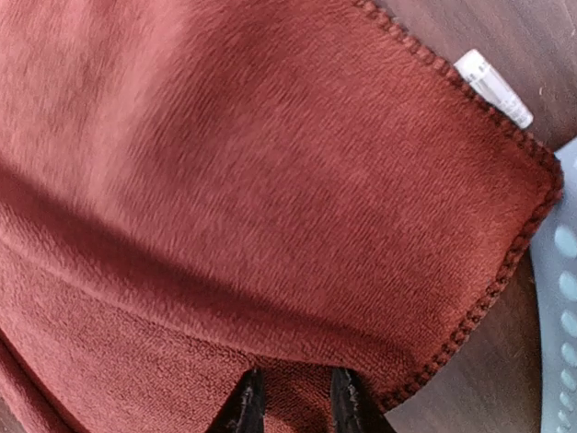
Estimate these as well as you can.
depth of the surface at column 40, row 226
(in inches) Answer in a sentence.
From the lens, the surface at column 40, row 226 is about 3.2 inches away.
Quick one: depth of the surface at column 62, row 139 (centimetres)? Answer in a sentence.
From where the picture was taken, the surface at column 62, row 139 is about 8.0 centimetres away.
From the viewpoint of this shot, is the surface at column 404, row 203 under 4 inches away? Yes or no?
Yes
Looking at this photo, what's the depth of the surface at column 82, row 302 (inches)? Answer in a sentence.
The estimated depth of the surface at column 82, row 302 from the camera is 3.5 inches.
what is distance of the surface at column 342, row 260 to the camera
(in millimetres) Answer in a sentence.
The surface at column 342, row 260 appears at a camera distance of 83 millimetres.
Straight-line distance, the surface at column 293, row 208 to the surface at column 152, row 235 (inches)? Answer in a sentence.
The real-world distance between the surface at column 293, row 208 and the surface at column 152, row 235 is approximately 1.6 inches.
